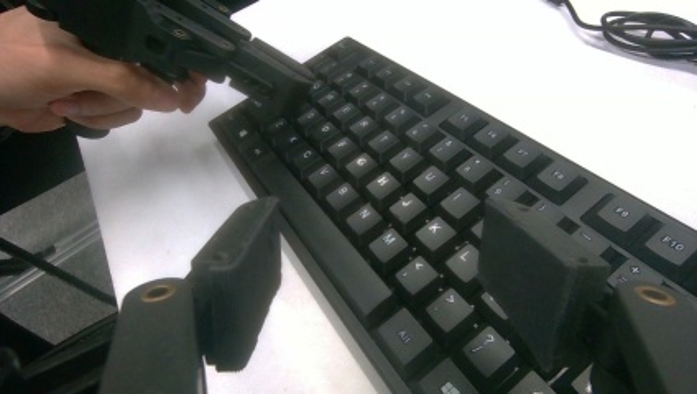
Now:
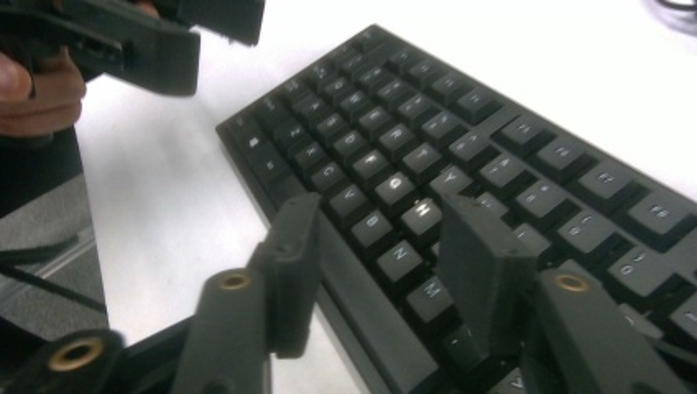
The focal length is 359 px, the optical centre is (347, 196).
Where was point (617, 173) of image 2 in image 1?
[532, 148]
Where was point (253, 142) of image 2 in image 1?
[243, 133]
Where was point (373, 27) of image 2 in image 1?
[347, 38]
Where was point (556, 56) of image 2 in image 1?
[498, 64]
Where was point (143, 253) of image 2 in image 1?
[144, 230]
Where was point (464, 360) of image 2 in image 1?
[411, 287]
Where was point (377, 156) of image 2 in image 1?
[347, 142]
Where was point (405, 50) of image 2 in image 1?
[373, 57]
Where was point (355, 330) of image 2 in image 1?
[328, 274]
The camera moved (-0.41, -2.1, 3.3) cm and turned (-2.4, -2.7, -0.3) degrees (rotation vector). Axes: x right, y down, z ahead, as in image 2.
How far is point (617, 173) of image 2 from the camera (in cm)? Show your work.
Match in image 1: (532, 148)
Lens distortion: small
Without the rotation = (532, 148) rotated by (2.4, 2.7, 0.3) degrees = (556, 132)
Parallax in x = 556 - 617 = -61 px
Pixels from centre = 556 - 347 = 209 px
Depth = (focal length × move right - pixels from centre × move ahead) / parallax = (359 × (-0.41) - 209 × 3.3) / (-61) = (-147.19 - 689.7) / (-61) = -836.89 / (-61) = 13.7 cm
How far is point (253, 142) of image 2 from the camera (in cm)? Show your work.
Match in image 1: (243, 133)
Lens distortion: small
Without the rotation = (243, 133) rotated by (2.4, 2.7, 0.3) degrees = (261, 118)
Parallax in y = 118 - 142 = -24 px
Pixels from centre = 118 - 196 = -78 px
Depth = (focal length × move down - pixels from centre × move ahead) / parallax = (359 × (-2.1) - (-78) × 3.3) / (-24) = (-753.9 - (-257.4)) / (-24) = -496.5 / (-24) = 20.7 cm
